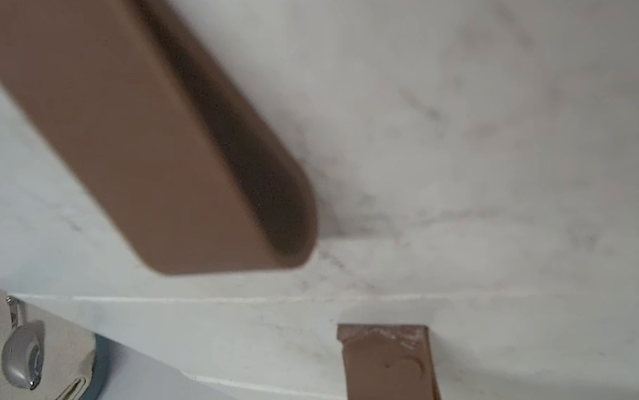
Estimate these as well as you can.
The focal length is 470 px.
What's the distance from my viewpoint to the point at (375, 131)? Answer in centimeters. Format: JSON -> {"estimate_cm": 5.1}
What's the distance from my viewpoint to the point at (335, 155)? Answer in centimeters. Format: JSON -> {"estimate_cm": 5.6}
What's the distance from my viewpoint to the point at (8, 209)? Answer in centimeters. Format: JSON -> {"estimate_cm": 9.2}
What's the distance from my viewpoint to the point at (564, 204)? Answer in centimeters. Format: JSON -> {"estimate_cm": 5.2}
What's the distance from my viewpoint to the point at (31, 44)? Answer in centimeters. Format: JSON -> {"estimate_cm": 4.9}
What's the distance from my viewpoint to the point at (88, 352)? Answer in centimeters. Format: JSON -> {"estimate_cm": 33.0}
